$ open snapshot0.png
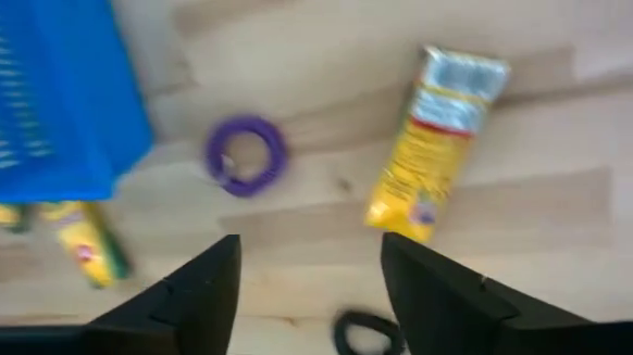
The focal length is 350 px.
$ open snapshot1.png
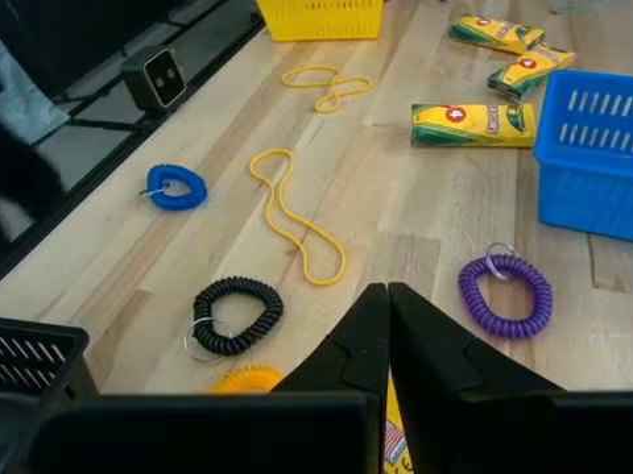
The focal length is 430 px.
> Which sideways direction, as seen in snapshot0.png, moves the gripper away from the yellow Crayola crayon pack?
Right
